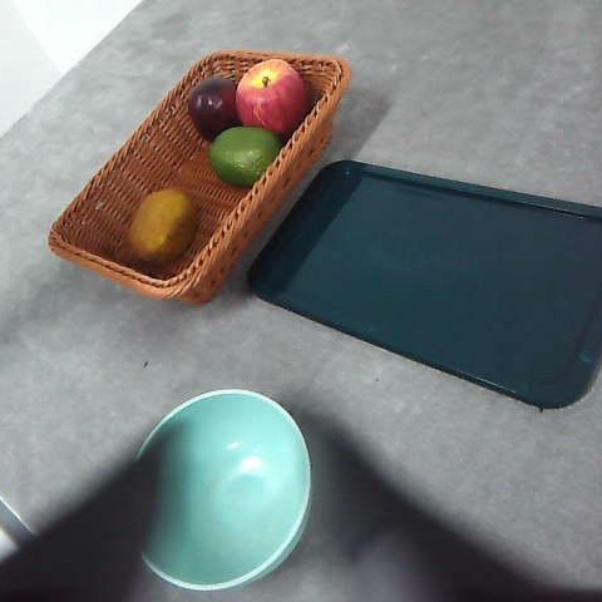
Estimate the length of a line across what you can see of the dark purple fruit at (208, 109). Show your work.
Real span ≈ 5.3 cm
Edges: (192, 119), (235, 94)
Span in the image = √((235 - 192)² + (119 - 94)²) = 50 px
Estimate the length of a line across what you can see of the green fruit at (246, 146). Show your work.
Real span ≈ 6.0 cm
Edges: (221, 179), (261, 128)
Span in the image = √((261 - 221)² + (179 - 128)²) = 65 px
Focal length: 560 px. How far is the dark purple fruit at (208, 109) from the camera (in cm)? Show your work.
Distance from the camera = focal length × real span / span in the image = 560 × 5.3 / 50 = 59.4 cm
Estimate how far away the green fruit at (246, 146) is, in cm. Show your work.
Distance from the camera = focal length × real span / span in the image = 560 × 6.0 / 65 = 51.7 cm
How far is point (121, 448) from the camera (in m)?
0.447
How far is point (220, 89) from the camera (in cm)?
55.9
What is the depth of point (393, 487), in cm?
35.9
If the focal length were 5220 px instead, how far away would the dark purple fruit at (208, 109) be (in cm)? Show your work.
Distance from the camera = focal length × real span / span in the image = 5220 × 5.3 / 50 = 553.3 cm
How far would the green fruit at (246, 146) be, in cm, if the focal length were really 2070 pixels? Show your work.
Distance from the camera = focal length × real span / span in the image = 2070 × 6.0 / 65 = 191.1 cm
